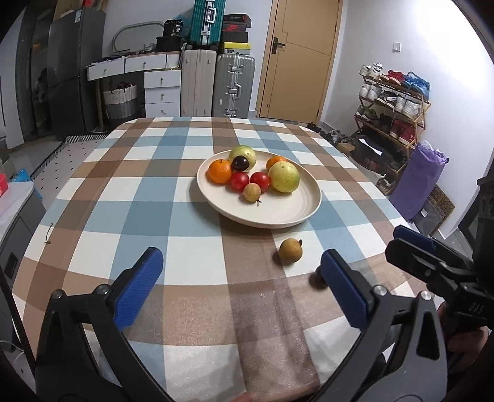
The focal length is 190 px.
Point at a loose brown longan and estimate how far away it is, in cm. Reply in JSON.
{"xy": [290, 251], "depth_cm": 19.8}
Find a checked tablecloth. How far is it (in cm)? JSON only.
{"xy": [154, 201], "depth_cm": 26.2}
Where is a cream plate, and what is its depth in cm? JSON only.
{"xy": [278, 213], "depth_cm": 27.3}
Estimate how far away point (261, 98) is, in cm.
217.4
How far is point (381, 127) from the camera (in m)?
1.240
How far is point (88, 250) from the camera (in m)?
0.172
